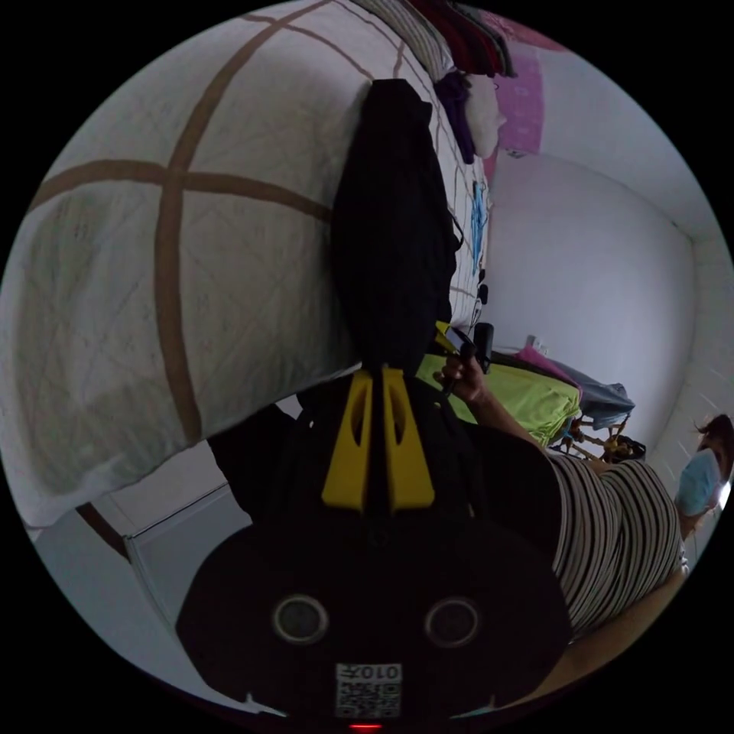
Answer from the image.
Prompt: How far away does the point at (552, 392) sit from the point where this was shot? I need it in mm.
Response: 862 mm.

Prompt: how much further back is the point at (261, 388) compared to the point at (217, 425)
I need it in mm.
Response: 29 mm.

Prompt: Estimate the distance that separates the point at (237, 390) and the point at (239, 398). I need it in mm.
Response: 13 mm.

